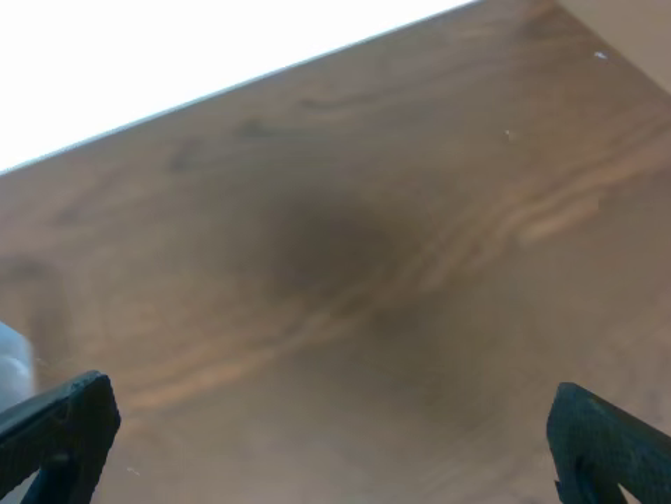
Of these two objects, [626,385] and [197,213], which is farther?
[197,213]

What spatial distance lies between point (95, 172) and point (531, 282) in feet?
1.590

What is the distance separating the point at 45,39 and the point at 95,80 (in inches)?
2.39

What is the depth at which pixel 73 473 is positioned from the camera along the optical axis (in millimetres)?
84

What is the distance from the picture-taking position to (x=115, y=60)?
496mm

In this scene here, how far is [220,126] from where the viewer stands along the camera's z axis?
543mm

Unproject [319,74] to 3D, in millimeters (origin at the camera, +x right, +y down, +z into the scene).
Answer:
(-20, -226, 578)

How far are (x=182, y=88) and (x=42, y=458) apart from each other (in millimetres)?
554

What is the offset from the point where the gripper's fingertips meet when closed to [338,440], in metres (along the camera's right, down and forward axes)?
(0.005, 0.117, 0.270)

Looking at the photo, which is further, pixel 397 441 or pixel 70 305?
pixel 70 305

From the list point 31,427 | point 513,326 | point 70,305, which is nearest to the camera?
point 31,427

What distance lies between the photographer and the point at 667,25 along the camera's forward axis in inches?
20.32

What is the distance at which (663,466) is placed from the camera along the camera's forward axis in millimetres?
64

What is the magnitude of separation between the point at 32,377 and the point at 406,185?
0.404 meters

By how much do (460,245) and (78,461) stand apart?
0.401 meters

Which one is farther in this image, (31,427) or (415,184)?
(415,184)

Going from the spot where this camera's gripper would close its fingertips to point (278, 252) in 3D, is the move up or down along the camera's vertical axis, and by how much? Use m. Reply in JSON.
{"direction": "up", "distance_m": 0.034}

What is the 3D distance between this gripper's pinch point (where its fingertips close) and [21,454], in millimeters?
54

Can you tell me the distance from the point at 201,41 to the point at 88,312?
0.327 metres

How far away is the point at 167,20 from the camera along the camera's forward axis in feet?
1.605

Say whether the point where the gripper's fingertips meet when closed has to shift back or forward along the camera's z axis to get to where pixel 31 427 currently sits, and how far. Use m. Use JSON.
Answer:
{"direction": "back", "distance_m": 0.021}

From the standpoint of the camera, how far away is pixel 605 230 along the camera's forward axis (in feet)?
1.460

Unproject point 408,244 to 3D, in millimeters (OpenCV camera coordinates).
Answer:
(72, -8, 449)

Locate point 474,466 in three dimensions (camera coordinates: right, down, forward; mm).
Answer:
(107, 165, 351)

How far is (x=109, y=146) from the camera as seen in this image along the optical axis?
0.537m

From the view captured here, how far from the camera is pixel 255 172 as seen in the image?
505mm

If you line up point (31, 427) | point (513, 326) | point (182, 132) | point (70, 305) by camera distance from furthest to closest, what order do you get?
point (182, 132) → point (70, 305) → point (513, 326) → point (31, 427)
